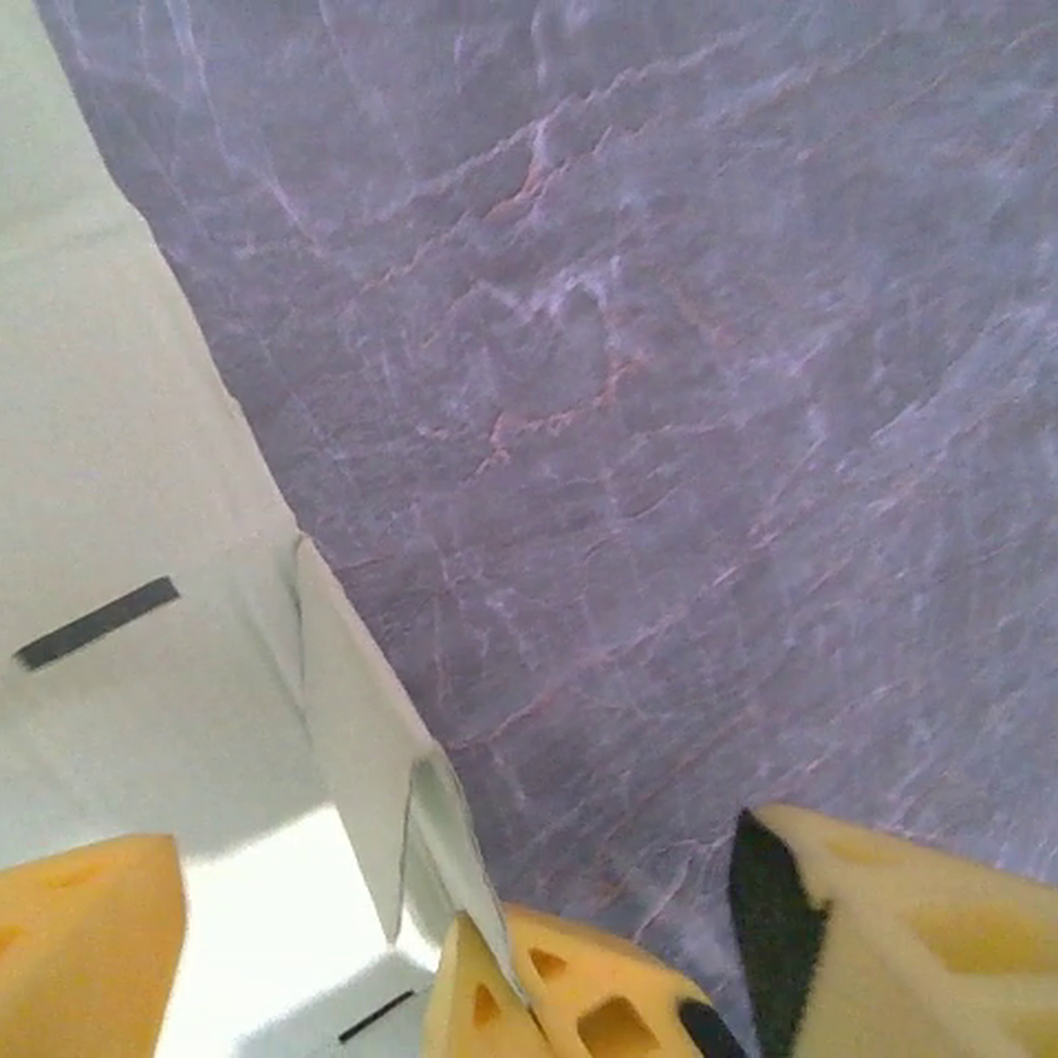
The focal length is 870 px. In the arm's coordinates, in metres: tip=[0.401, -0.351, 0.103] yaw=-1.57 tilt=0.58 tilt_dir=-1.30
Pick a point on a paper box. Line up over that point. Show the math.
Paper box: pixel (49, 627)
Going straight down, the gripper lands at: (215, 605)
Gap right in the picture: about -0.029 m
Gap up in the picture: about 0.002 m
Picture right, in the arm's axes = (cos(yaw), sin(yaw)) = (cos(-1.57), sin(-1.57)) = (0.001, -1.000)
Picture up, in the arm's axes = (-sin(yaw), cos(yaw)) = (1.000, 0.001)
Move = gap right * picture right + gap up * picture up = -0.029 * (0.001, -1.000) + 0.002 * (1.000, 0.001) = (0.002, 0.029) m
Goal = tip + move = (0.401, -0.351) + (0.002, 0.029) = (0.403, -0.322) m
Length of the move = sqrt(0.002^2 + 0.029^2) = 0.029 m
Lined up before the move (within 0.02 m)? 0.029 >= 0.02, so no
